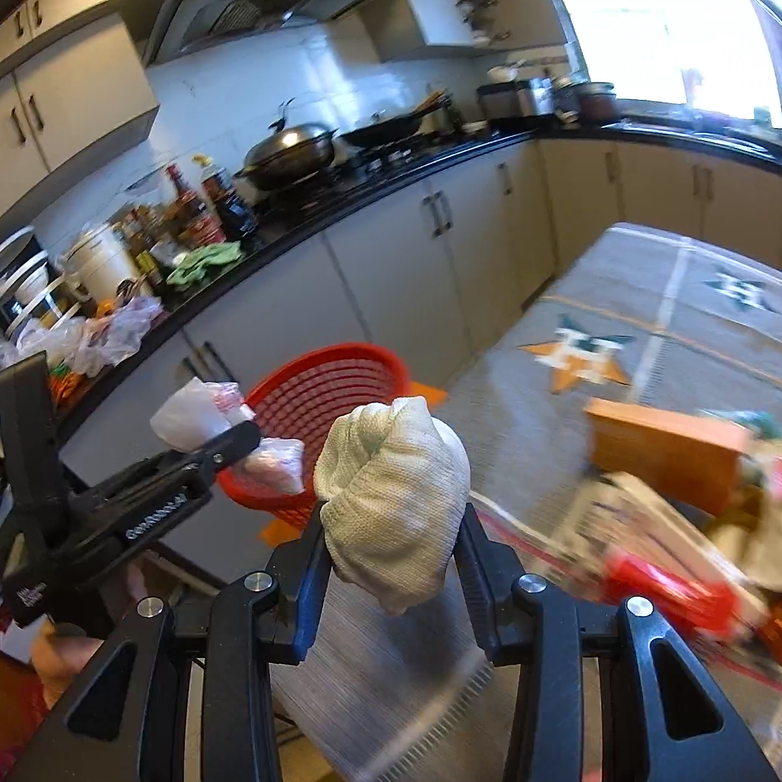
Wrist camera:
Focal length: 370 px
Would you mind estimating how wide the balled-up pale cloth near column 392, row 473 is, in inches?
Close to 1.6 in.
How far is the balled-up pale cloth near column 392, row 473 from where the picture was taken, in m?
About 0.093 m.
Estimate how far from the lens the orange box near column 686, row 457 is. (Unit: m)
It's 0.144 m away.
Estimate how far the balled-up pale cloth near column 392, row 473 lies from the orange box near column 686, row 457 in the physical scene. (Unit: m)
Straight line: 0.160 m.
